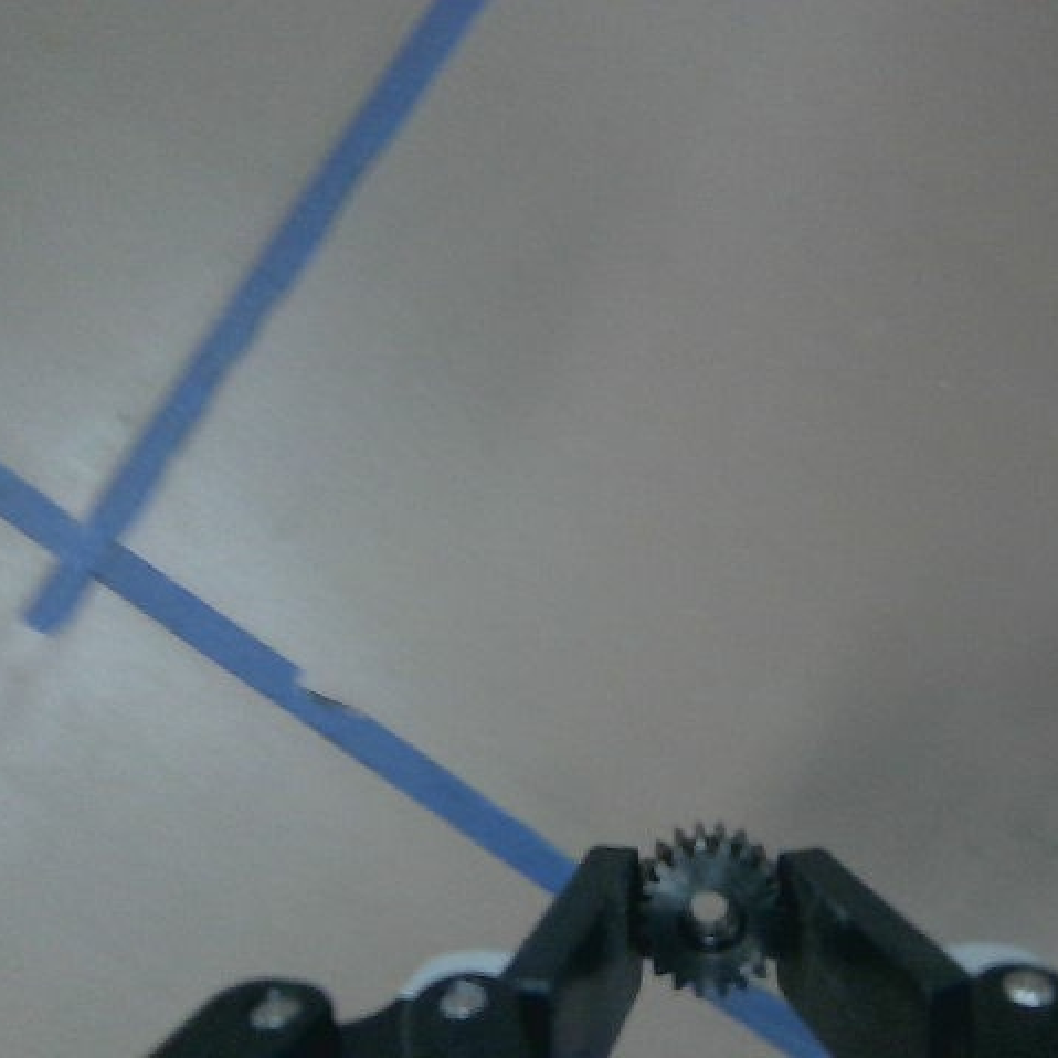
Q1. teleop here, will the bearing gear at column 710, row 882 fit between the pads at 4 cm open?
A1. Yes.

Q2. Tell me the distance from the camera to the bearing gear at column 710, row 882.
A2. Estimated at 13.8 cm.

